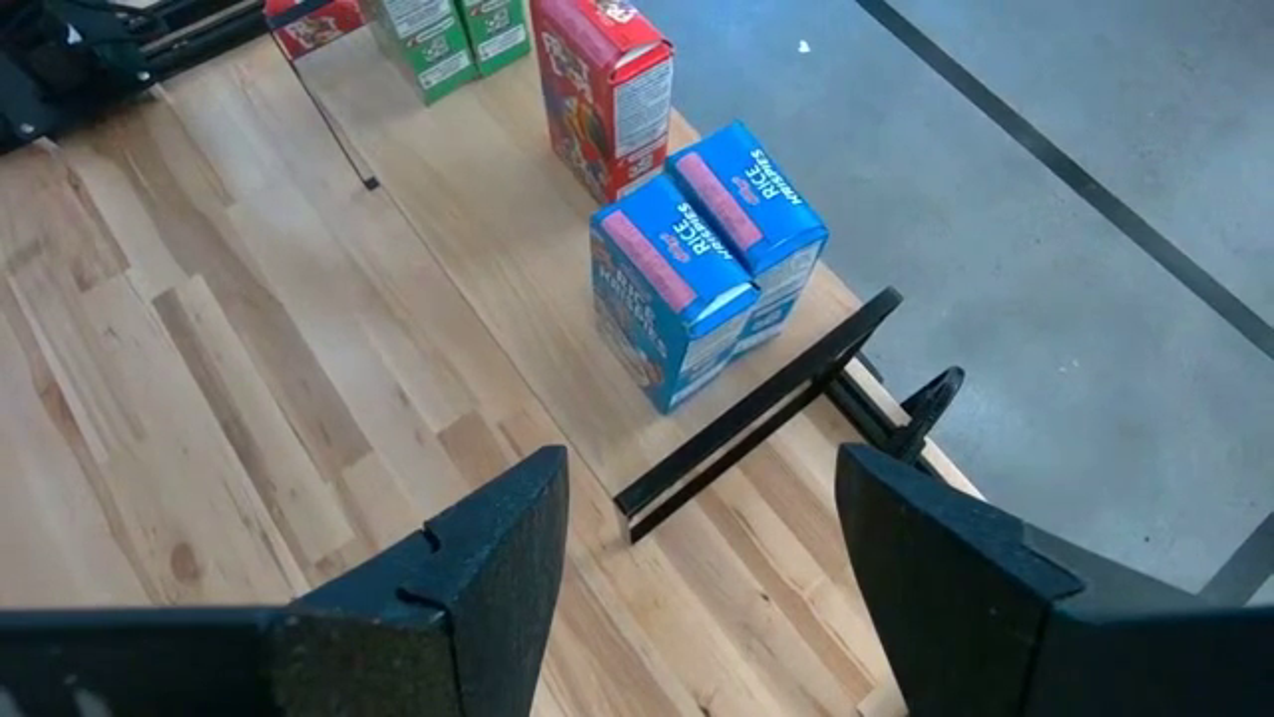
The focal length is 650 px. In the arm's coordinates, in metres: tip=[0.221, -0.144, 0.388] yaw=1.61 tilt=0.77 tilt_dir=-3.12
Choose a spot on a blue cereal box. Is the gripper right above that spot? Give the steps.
Blue cereal box: at (673, 291)
Going straight down, the gripper lands at: (656, 598)
Error right in the picture ≈ 0.001 m
Error up in the picture ≈ 0.104 m
Picture right, in the arm's axes = (cos(yaw), sin(yaw)) = (cos(1.61), sin(1.61)) = (-0.039, 0.999)
Picture up, in the arm's axes = (-sin(yaw), cos(yaw)) = (-0.999, -0.039)
Move = error right × picture right + error up × picture up = 0.001 × (-0.039, 0.999) + 0.104 × (-0.999, -0.039) = (-0.104, -0.003) m
Goal = tip + move = (0.221, -0.144) + (-0.104, -0.003) = (0.117, -0.147) m
Distance to move = √((-0.104)² + (-0.003)²) = 0.104 m
Lined up (within 0.02 m)? 0.104 ≥ 0.02, so no
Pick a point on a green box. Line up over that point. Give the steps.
Green box: at (419, 28)
Going straight down, the gripper lands at: (656, 598)
Error right in the picture ≈ -0.152 m
Error up in the picture ≈ 0.317 m
Picture right, in the arm's axes = (cos(yaw), sin(yaw)) = (cos(1.61), sin(1.61)) = (-0.039, 0.999)
Picture up, in the arm's axes = (-sin(yaw), cos(yaw)) = (-0.999, -0.039)
Move = error right × picture right + error up × picture up = -0.152 × (-0.039, 0.999) + 0.317 × (-0.999, -0.039) = (-0.311, -0.164) m
Goal = tip + move = (0.221, -0.144) + (-0.311, -0.164) = (-0.090, -0.308) m
Distance to move = √((-0.311)² + (-0.164)²) = 0.352 m
Already lined up (within 0.02 m)? 0.352 ≥ 0.02, so no
